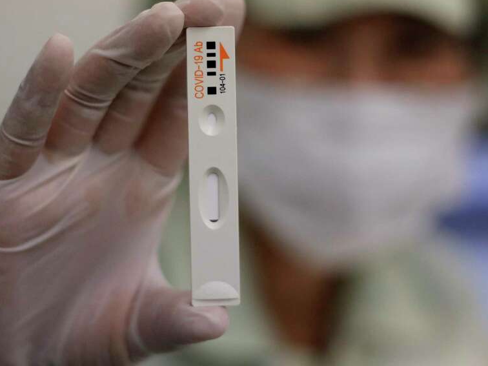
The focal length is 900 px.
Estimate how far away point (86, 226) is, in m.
0.38
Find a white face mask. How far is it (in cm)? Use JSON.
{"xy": [348, 165], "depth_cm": 51.3}
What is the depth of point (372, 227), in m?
0.53
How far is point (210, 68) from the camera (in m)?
0.34
